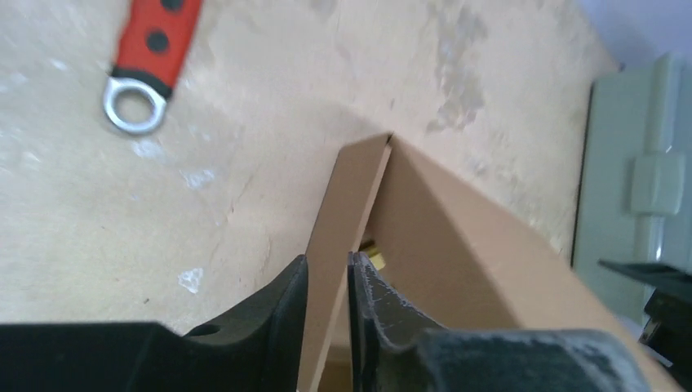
[request] Does the TCP fall short of the cardboard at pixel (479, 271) after 3 cm along its heading? (yes/no)
[reply] no
[request] hmm, the cardboard... left of my hand or right?
[reply] right
